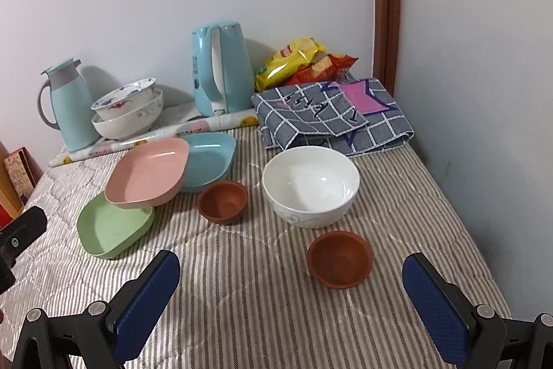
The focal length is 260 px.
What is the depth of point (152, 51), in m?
0.555
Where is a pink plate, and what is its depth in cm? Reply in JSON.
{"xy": [148, 177], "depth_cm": 38.2}
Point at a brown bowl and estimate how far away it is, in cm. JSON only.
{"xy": [339, 257], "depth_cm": 29.0}
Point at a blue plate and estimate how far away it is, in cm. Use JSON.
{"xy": [212, 150], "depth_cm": 47.0}
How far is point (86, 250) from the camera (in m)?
0.284
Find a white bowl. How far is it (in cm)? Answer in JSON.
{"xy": [311, 184], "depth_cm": 36.9}
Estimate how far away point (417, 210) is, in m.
0.347
